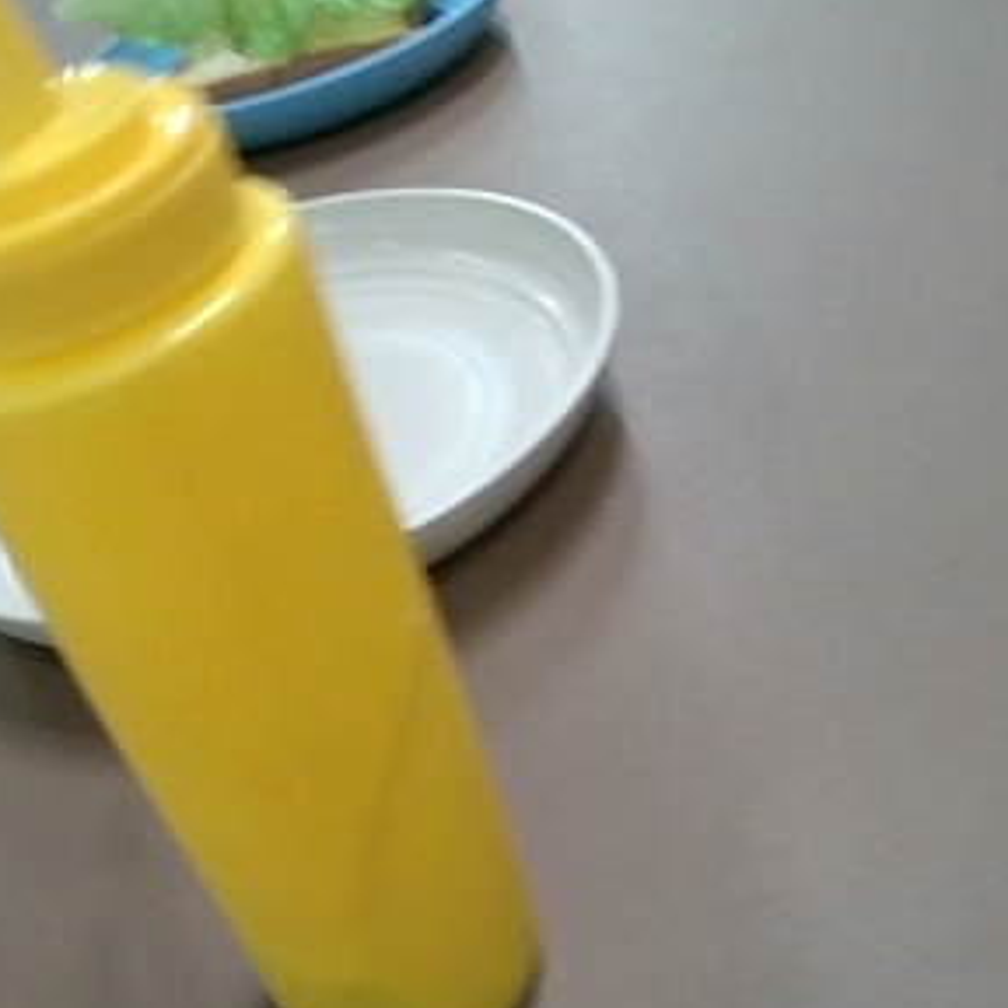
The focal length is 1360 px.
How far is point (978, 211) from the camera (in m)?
0.367
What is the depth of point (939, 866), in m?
0.220
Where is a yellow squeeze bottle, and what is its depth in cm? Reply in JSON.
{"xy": [117, 358], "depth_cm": 13.2}
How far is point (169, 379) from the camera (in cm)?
13.4
